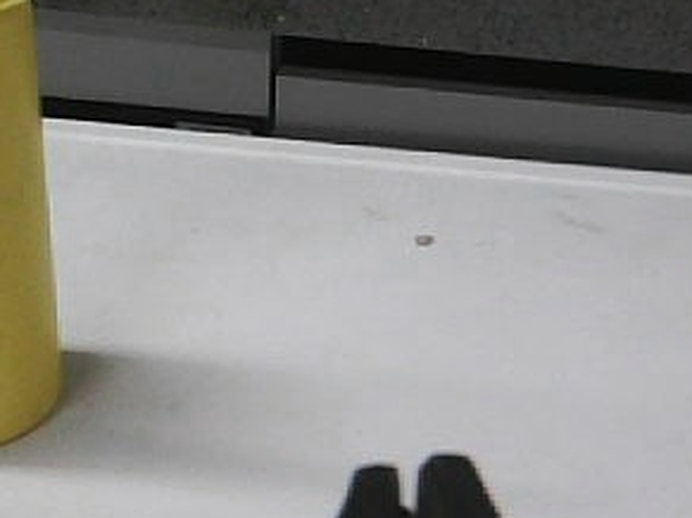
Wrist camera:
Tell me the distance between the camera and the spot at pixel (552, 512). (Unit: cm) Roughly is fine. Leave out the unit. 37
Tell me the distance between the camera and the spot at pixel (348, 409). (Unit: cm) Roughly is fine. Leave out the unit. 41
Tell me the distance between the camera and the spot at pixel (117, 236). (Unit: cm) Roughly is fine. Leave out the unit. 51
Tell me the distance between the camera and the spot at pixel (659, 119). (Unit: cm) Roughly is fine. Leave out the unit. 58
